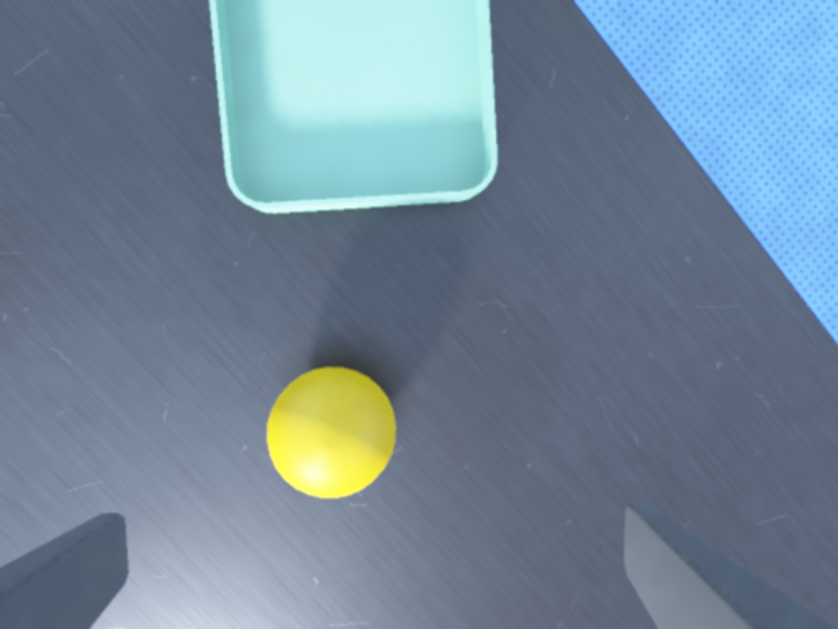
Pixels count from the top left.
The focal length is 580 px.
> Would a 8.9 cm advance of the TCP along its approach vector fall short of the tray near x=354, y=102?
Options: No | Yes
Yes
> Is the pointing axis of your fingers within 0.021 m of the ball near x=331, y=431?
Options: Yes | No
No
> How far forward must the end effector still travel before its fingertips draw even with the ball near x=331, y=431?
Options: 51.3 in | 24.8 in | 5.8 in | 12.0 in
5.8 in
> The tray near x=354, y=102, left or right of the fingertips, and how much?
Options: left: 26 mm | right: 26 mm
left: 26 mm
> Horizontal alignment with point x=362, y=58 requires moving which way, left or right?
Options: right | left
left
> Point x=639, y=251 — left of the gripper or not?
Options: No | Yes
No
